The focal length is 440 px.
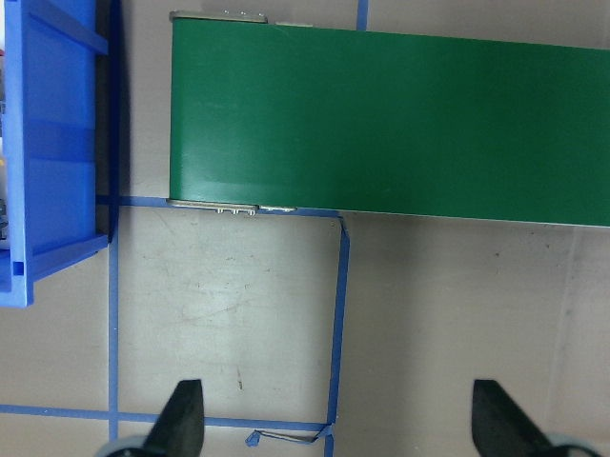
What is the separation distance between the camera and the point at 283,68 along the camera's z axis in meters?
0.372

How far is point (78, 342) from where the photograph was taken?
47.6 centimetres

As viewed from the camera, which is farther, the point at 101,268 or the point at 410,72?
the point at 101,268

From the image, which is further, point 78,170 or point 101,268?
point 101,268

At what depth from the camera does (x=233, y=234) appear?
1.511 ft

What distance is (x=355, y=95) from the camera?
0.376 m

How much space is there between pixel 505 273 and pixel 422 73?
231 millimetres

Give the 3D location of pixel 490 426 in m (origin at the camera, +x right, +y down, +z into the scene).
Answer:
(0.054, 0.058, 0.131)

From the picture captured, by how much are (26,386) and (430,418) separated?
0.446m

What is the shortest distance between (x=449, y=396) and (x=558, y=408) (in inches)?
4.85

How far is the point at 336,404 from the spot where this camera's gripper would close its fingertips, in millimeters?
354

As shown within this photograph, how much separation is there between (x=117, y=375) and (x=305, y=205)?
28.9cm

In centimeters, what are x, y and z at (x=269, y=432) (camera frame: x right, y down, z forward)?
(-4.2, 22.5, 49.1)

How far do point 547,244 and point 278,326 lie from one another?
29.7 cm

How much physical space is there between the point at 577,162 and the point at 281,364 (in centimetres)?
34.7

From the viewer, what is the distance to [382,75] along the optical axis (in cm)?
37.4

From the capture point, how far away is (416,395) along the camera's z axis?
486mm

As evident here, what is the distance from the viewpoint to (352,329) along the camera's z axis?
476 millimetres

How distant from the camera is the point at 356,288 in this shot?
18.47 inches

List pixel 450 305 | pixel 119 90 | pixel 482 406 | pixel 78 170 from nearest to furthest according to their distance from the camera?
1. pixel 482 406
2. pixel 78 170
3. pixel 119 90
4. pixel 450 305

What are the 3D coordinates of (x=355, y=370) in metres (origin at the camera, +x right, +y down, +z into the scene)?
(0.053, 0.153, 0.482)

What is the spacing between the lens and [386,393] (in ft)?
1.594

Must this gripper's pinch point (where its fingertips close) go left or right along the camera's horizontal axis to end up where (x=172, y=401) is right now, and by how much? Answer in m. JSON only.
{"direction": "left", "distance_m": 0.052}

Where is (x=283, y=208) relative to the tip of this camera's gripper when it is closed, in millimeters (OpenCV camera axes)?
(-34, -76, 229)

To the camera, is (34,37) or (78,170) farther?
(78,170)

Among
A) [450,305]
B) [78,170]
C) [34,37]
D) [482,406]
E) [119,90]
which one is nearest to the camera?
[482,406]

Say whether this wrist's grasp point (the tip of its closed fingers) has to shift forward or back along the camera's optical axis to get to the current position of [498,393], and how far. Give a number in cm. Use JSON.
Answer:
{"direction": "back", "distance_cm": 2.8}
